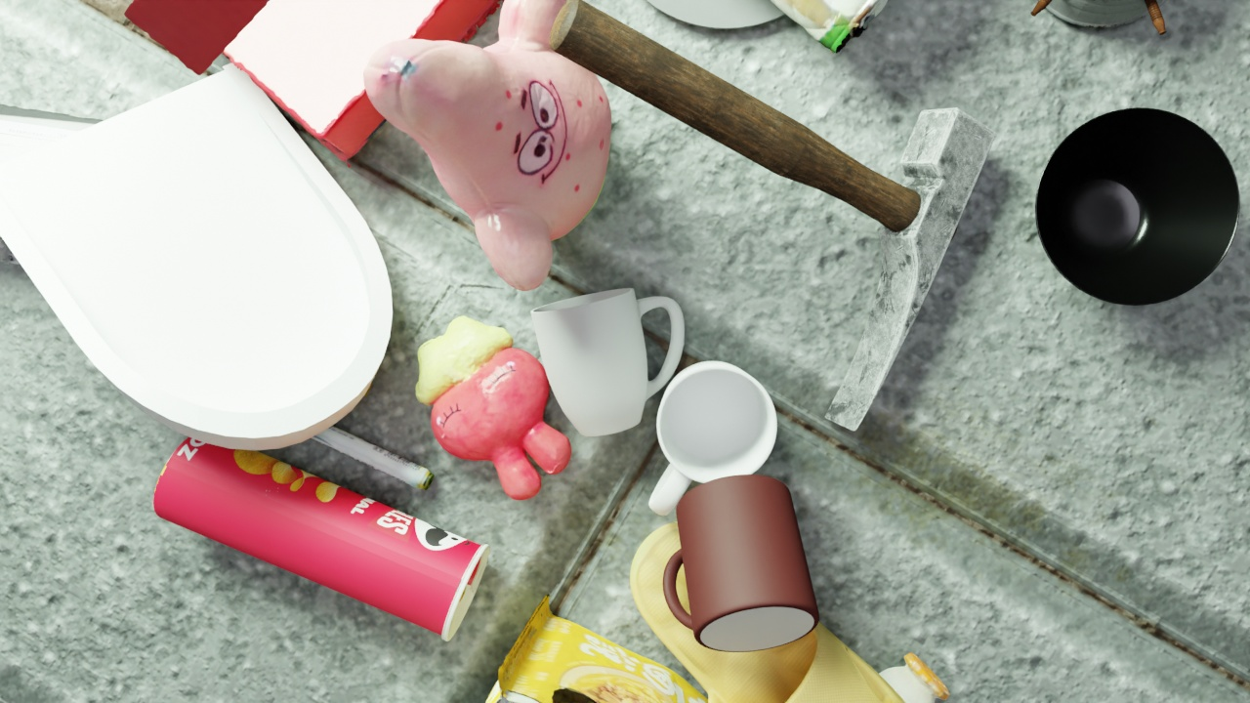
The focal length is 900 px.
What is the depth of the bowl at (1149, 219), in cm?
58.9
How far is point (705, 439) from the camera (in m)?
0.557
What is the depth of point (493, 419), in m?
0.605
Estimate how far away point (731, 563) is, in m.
0.513
